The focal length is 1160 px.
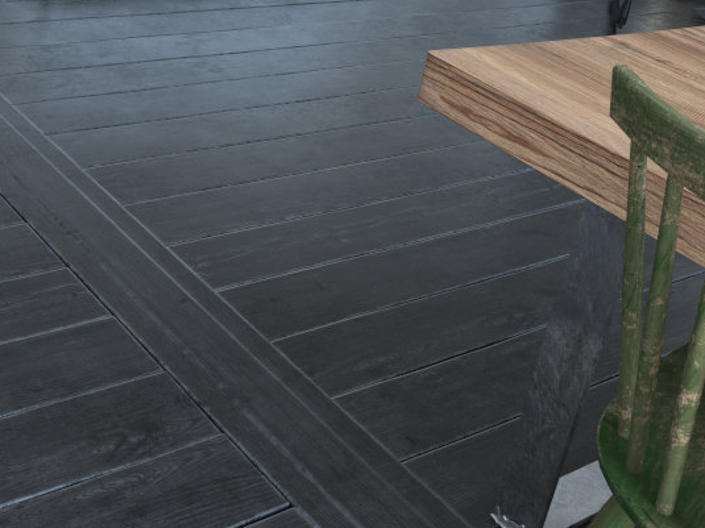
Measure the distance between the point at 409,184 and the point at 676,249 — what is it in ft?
5.28

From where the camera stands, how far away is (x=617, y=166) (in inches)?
45.7

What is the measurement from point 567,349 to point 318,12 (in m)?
2.39

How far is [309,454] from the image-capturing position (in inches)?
70.9

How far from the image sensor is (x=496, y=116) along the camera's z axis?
4.16 ft

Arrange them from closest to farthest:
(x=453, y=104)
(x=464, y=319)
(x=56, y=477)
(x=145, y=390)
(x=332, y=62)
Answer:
1. (x=453, y=104)
2. (x=56, y=477)
3. (x=145, y=390)
4. (x=464, y=319)
5. (x=332, y=62)

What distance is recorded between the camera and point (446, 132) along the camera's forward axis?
10.0 ft

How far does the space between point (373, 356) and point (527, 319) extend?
0.38 metres

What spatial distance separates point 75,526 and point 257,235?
90 cm

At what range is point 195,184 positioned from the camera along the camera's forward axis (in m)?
2.51

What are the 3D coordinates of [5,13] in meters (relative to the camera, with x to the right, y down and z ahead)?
(-0.99, -0.71, 3.20)

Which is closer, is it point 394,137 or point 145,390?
point 145,390

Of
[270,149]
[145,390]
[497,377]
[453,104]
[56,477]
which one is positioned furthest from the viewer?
[270,149]

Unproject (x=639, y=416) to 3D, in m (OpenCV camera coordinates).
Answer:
(0.27, 0.14, 1.14)

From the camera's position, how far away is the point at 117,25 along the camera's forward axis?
3.29m

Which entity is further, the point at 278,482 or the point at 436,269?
the point at 436,269

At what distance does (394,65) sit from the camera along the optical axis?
3.44m

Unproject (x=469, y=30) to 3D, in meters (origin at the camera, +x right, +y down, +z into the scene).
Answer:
(0.40, -0.79, 3.90)

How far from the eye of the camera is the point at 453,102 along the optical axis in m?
1.31

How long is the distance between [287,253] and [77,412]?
0.67 meters

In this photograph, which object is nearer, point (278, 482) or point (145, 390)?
point (278, 482)

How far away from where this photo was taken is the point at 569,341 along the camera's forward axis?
1.59 m

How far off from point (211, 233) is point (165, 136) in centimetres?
46
